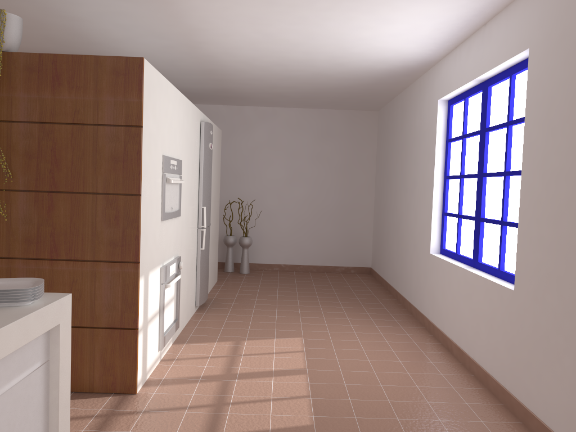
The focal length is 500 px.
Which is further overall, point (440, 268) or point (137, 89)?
point (440, 268)

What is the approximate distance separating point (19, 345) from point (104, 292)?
1294 millimetres

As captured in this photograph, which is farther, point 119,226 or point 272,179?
point 272,179

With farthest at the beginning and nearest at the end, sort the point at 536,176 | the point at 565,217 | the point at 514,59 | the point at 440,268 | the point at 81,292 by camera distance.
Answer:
the point at 440,268 → the point at 514,59 → the point at 81,292 → the point at 536,176 → the point at 565,217

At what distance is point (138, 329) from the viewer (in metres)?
2.99

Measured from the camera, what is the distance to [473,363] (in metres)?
3.54

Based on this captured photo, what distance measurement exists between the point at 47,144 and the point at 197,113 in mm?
1953

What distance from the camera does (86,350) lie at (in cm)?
298

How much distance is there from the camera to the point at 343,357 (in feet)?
12.5

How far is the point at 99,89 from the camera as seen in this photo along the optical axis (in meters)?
2.90

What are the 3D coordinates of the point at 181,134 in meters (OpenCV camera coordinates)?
(-0.86, -0.66, 4.02)

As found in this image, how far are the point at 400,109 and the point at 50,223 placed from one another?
4.46 m

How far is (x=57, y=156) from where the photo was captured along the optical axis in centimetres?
292

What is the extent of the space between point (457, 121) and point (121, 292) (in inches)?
131

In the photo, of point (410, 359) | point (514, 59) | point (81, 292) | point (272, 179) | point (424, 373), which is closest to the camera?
point (81, 292)

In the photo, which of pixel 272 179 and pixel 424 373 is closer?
pixel 424 373

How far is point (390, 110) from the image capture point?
6714mm

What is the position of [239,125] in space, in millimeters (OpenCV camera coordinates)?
(-732, -1374, 7592)

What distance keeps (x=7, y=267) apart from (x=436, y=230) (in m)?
3.52

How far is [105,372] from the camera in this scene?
2990 mm

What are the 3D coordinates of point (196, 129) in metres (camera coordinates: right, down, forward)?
(-0.86, -0.81, 4.68)

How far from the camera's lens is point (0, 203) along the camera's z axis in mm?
2928

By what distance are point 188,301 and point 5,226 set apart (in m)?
1.95
